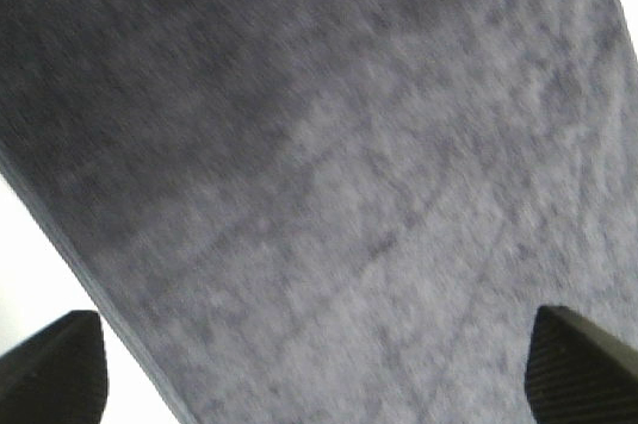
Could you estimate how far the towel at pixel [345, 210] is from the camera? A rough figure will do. 11 inches
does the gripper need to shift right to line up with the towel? yes
